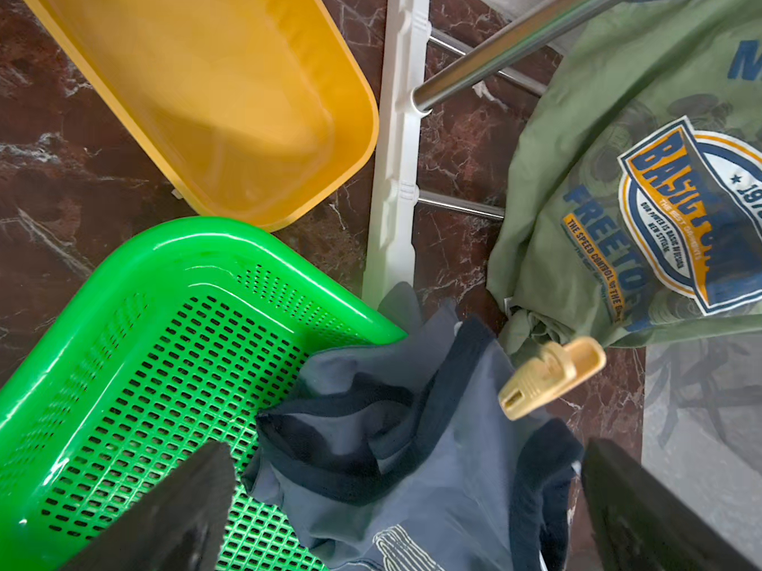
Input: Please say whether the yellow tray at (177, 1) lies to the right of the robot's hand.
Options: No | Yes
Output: No
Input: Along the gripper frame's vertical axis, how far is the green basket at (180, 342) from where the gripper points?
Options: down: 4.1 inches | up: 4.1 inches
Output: down: 4.1 inches
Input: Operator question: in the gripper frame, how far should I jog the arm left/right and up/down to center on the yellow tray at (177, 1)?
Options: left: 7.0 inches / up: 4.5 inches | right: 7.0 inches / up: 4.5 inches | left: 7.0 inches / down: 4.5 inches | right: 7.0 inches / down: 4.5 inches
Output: left: 7.0 inches / up: 4.5 inches
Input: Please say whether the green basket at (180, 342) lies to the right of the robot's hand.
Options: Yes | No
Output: No
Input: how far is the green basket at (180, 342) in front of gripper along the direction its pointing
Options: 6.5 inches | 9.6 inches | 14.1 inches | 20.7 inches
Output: 6.5 inches
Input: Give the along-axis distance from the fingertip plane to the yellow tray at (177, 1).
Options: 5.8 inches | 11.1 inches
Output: 11.1 inches
